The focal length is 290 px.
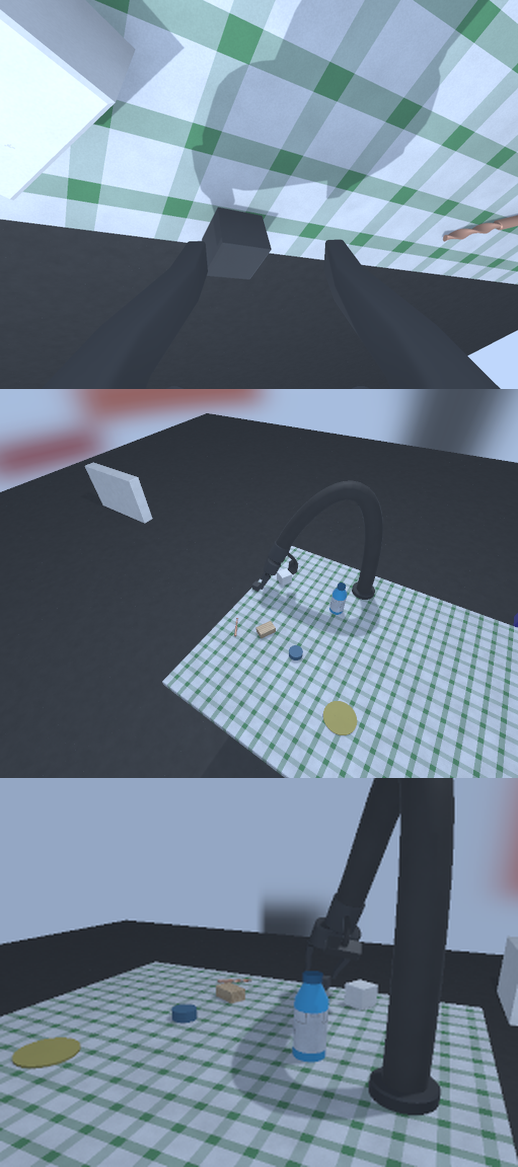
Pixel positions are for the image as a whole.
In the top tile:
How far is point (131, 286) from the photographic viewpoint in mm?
1485

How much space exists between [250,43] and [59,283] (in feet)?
5.348

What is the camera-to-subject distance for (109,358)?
0.074 meters

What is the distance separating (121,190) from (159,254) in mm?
1309

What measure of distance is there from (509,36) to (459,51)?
0.024 metres

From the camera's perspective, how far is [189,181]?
0.510 ft

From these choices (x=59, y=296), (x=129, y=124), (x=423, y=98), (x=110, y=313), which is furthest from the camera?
(x=110, y=313)

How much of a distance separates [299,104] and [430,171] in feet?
0.351

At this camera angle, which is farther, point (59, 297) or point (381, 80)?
point (59, 297)

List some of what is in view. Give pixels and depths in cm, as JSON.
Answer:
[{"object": "cube", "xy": [52, 82], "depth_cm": 6.9}, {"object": "block", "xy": [235, 243], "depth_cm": 15.4}]

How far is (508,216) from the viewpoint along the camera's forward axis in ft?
0.800

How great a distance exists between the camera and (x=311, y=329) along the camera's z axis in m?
2.325

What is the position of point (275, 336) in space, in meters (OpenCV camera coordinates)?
(0.127, 1.109, 2.282)

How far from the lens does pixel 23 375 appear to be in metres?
1.910

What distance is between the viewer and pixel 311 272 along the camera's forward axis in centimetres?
174.3

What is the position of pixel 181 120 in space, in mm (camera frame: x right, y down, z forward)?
(-35, -33, 132)

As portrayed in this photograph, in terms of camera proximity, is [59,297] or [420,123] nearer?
[420,123]

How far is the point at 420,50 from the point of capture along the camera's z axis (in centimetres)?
13.1
